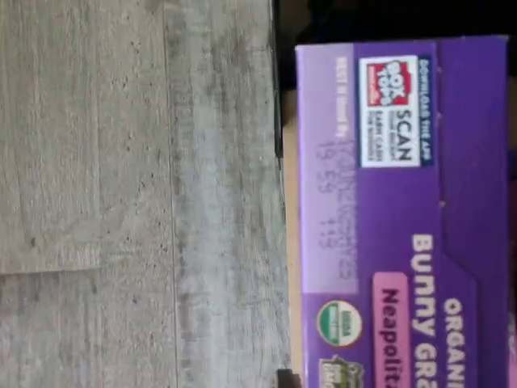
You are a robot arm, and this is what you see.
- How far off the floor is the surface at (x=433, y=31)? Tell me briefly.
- It's 13.7cm up.
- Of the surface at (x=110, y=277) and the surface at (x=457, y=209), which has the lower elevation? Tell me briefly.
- It's the surface at (x=110, y=277).
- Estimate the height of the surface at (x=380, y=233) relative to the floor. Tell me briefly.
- It's 27.4cm up.
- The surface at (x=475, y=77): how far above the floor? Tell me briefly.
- It's 27.9cm up.
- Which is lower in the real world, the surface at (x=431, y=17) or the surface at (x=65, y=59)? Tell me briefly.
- The surface at (x=65, y=59) is lower.
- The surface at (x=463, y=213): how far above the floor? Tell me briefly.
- Its height is 27.7cm.
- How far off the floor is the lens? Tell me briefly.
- It's 38.2cm up.
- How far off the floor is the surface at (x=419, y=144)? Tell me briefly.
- Its height is 27.7cm.
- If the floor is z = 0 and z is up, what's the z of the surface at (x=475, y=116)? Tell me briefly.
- Its height is 27.8cm.
